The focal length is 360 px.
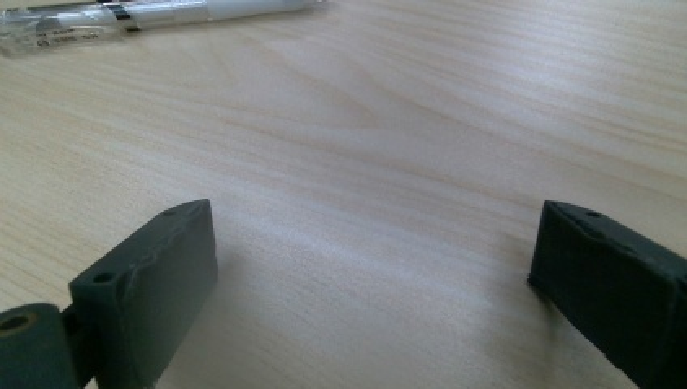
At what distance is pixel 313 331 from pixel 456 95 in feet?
0.31

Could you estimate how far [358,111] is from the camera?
0.13m

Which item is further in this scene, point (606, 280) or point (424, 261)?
point (424, 261)

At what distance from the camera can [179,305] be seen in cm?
7.1

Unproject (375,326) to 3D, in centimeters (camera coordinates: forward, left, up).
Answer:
(9.3, -0.8, -3.5)

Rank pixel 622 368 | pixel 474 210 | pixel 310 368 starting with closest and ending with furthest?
pixel 622 368 < pixel 310 368 < pixel 474 210

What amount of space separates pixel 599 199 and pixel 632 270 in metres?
0.06

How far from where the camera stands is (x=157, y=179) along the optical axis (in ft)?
0.37

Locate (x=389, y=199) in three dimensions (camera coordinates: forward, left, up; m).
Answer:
(0.111, -0.015, -0.002)

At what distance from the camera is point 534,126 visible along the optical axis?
0.406 ft

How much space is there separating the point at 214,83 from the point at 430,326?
0.11 m

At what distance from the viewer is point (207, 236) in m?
0.08

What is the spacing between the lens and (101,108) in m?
0.13

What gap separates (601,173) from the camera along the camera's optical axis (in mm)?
115

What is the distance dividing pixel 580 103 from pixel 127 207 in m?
0.16

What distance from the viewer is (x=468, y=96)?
13.0 cm

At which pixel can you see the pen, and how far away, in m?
(152, 18), 0.141 m

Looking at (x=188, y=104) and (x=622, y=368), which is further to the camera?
(x=188, y=104)
